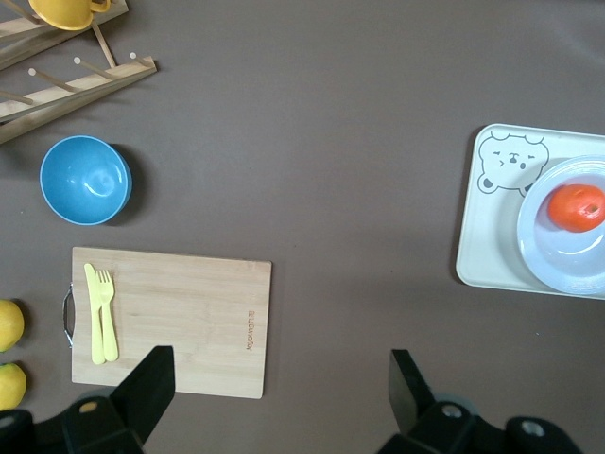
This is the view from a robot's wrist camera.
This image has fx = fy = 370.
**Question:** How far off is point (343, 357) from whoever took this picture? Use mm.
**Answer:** About 628 millimeters.

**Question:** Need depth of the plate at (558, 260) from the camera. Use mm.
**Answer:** I'd say 606 millimeters.

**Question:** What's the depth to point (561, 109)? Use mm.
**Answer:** About 587 millimeters.

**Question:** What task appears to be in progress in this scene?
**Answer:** Arranging kitchen items on a table

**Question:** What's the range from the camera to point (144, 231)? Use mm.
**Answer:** It's roughly 607 millimeters from the lens.

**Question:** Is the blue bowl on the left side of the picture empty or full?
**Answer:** The blue bowl is empty.

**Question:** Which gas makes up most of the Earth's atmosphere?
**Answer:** Nitrogen

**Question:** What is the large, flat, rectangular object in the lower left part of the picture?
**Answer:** It is a wooden cutting board.

